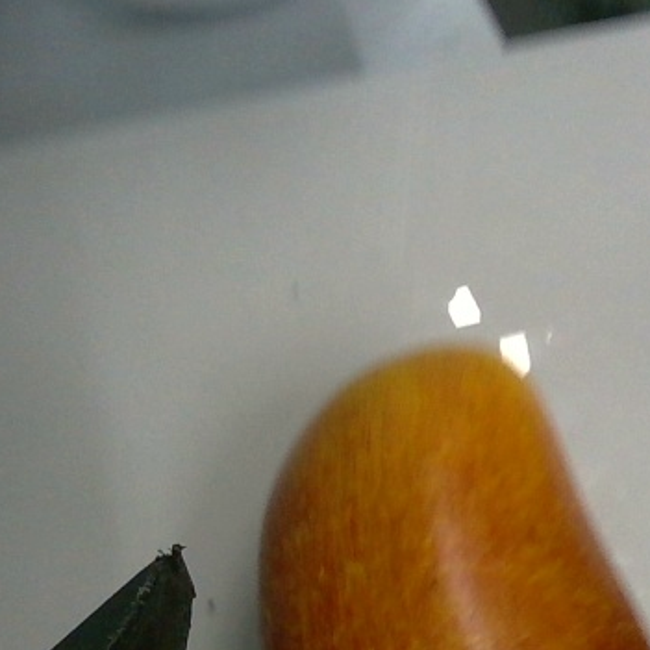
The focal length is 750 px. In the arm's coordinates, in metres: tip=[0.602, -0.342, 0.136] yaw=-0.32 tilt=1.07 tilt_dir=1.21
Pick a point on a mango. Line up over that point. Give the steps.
Mango: at (465, 625)
Spot straight below the gripper: (487, 592)
Error right in the image ≈ -0.003 m
Error up in the image ≈ -0.004 m
Image right, in the arm's axes = (cos(yaw), sin(yaw)) = (cos(-0.32), sin(-0.32)) = (0.949, -0.315)
Image up, in the arm's axes = (-sin(yaw), cos(yaw)) = (0.315, 0.949)
Move = error right · image right + error up · image up = -0.003 · (0.949, -0.315) + (-0.004) · (0.315, 0.949) = (-0.004, -0.003) m
Target = tip + move = (0.602, -0.342) + (-0.004, -0.003) = (0.598, -0.345) m
Length of the move = √((-0.004)² + (-0.003)²) = 0.005 m
Lined up before moving (within 0.02 m)? 0.005 < 0.02, so yes
